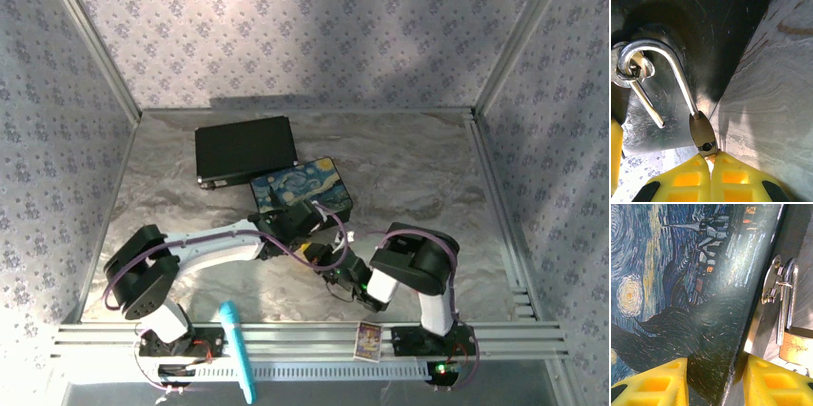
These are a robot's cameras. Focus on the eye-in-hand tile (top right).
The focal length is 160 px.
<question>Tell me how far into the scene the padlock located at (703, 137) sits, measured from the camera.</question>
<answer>Approximately 0.10 meters</answer>
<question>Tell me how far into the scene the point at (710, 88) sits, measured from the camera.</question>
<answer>Approximately 0.11 meters</answer>
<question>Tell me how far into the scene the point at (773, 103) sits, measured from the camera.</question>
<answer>Approximately 0.07 meters</answer>
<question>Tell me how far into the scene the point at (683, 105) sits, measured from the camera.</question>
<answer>Approximately 0.12 meters</answer>
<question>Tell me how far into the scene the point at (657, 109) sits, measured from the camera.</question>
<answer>Approximately 0.11 meters</answer>
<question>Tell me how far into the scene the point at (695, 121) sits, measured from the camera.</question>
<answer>Approximately 0.10 meters</answer>
